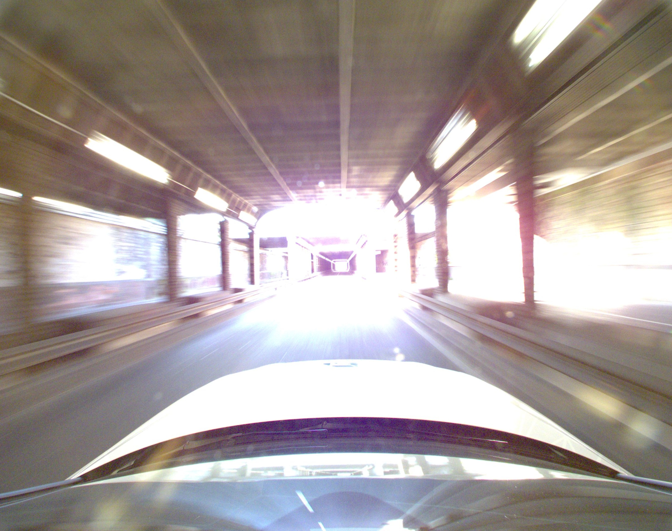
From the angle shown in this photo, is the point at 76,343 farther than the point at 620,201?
No

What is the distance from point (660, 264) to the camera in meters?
7.09

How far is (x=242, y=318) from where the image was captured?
8.29m

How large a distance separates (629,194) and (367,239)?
18452mm

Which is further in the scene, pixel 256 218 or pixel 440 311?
pixel 256 218

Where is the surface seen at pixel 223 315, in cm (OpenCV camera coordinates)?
(-385, 169, 829)

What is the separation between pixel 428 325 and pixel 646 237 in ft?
24.3

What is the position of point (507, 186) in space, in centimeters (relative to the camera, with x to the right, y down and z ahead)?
(264, -121, 399)

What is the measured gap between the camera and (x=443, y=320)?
5952mm

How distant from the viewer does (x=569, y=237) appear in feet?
32.4

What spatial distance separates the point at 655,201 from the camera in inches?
281

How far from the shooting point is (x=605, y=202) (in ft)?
27.8

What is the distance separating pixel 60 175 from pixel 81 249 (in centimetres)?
892

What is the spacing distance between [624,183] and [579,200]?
1497mm

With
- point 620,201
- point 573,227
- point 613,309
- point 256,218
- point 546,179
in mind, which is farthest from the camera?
point 256,218

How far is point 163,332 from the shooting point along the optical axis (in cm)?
588

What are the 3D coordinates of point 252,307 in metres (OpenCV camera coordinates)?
(-3.81, 1.85, 10.84)

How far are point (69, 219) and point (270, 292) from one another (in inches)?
356

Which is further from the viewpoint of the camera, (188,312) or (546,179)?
(188,312)

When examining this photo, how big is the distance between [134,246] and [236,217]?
6501 millimetres

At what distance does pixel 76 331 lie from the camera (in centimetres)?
407

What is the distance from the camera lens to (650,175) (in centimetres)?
721

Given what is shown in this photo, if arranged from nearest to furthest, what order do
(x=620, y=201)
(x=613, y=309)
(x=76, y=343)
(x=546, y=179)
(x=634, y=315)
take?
(x=546, y=179) < (x=76, y=343) < (x=634, y=315) < (x=613, y=309) < (x=620, y=201)
